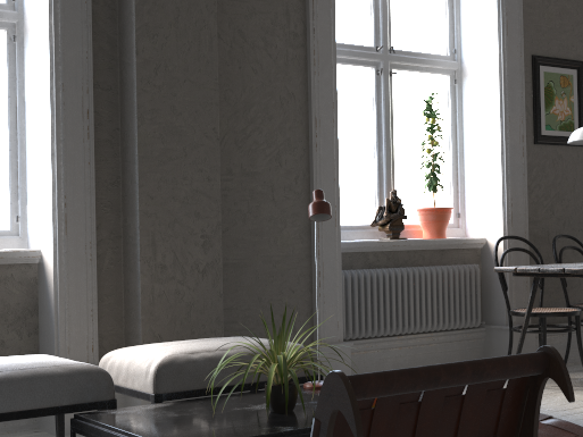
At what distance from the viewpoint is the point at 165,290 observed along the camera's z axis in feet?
16.7

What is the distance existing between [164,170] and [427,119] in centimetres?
227

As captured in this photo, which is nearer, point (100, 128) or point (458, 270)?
point (100, 128)

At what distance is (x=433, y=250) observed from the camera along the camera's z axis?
661 centimetres

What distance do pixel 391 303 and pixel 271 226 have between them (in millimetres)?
1094

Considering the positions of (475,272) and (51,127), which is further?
(475,272)

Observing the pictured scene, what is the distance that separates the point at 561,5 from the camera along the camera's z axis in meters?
7.06

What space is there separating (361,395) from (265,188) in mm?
4067

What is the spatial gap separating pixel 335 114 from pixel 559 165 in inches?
77.5

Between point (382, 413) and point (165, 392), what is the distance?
248cm

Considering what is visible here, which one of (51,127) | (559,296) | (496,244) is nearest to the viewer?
(51,127)

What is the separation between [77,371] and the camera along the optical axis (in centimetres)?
390

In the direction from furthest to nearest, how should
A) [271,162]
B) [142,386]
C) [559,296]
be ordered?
[559,296] → [271,162] → [142,386]

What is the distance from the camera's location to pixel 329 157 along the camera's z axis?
5.87 meters

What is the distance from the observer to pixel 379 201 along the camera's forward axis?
6603 millimetres

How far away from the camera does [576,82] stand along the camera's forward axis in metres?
7.11

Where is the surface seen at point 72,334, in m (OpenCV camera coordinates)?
(-1.07, 0.57, 4.99)

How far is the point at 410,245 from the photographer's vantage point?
6.44 meters

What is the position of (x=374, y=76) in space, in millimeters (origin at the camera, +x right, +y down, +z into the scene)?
(548, -936, 6619)

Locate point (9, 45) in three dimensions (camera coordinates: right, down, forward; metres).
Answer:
(-1.46, -0.89, 5.29)

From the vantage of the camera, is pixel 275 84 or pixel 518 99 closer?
pixel 275 84

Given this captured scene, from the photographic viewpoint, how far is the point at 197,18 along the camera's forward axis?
5.23 meters

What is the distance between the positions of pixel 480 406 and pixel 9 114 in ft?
13.1
